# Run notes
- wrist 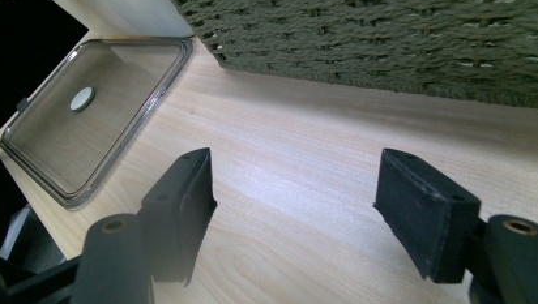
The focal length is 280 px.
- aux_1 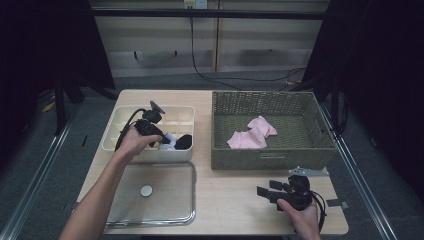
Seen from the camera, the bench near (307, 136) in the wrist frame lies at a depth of 177 millimeters.
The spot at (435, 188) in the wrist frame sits 73 millimeters from the camera.
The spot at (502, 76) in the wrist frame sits 121 millimeters from the camera.
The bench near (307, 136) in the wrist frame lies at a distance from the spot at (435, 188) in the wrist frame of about 107 millimeters.
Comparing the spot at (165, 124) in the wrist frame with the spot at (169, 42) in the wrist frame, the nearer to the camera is the spot at (165, 124) in the wrist frame.
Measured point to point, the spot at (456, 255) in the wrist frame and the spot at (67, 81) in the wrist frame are 508 millimeters apart.
